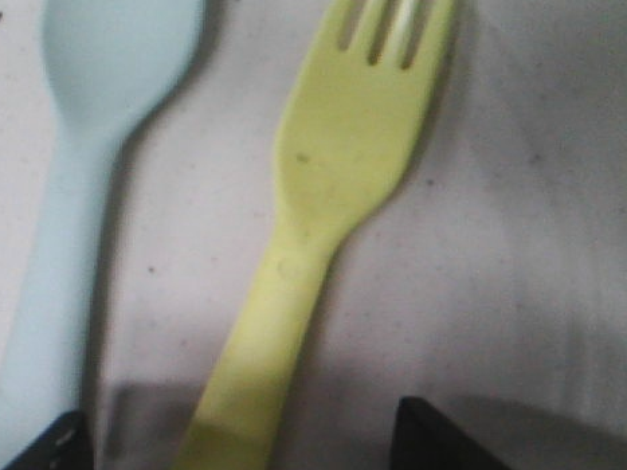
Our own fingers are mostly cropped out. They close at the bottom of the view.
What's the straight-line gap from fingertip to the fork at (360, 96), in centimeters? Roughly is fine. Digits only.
7

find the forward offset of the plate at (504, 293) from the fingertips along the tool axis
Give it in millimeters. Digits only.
11

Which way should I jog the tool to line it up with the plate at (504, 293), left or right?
right

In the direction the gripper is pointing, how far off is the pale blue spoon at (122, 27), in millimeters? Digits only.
30

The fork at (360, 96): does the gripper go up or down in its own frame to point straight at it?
up

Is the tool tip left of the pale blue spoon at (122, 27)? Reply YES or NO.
NO.

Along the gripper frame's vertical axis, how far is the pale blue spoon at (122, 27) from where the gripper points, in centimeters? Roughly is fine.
7 up

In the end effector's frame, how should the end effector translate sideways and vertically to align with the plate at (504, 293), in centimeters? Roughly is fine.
4 right, 3 up

